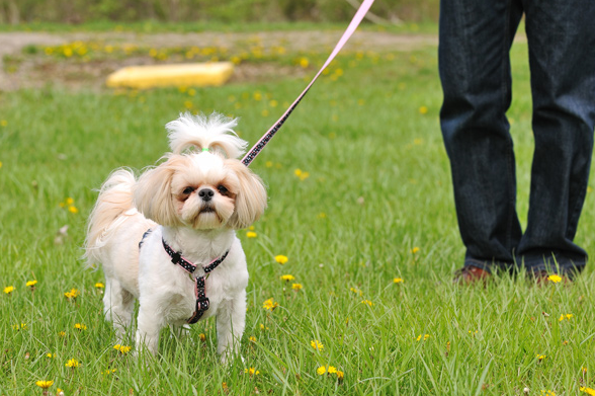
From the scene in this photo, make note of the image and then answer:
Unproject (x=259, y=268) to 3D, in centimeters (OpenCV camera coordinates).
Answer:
(-19, 35, 333)

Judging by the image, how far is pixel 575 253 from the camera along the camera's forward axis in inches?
128

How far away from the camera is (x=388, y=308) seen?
262cm

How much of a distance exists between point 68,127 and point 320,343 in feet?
18.1

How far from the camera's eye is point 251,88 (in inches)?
389

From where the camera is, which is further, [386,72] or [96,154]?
[386,72]

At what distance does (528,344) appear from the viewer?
7.58 ft

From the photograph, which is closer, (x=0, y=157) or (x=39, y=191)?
(x=39, y=191)

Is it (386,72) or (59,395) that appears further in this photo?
(386,72)

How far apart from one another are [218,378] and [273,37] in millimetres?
13934

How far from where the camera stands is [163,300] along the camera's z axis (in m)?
2.37

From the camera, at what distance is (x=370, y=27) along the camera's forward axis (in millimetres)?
18903

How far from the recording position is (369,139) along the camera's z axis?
6890mm

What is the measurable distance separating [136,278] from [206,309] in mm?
357

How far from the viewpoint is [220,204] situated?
2.18 m

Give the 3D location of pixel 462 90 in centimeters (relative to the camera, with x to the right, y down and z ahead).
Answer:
(77, -50, 315)

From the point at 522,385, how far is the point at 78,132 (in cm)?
566

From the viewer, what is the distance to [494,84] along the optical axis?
3.16m

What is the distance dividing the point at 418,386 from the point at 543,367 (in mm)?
487

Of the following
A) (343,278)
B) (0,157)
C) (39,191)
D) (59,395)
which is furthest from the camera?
(0,157)

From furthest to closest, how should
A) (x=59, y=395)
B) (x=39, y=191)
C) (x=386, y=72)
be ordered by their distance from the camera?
(x=386, y=72), (x=39, y=191), (x=59, y=395)

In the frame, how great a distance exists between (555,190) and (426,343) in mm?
1287

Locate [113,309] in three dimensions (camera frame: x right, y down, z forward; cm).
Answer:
(-75, 45, 274)
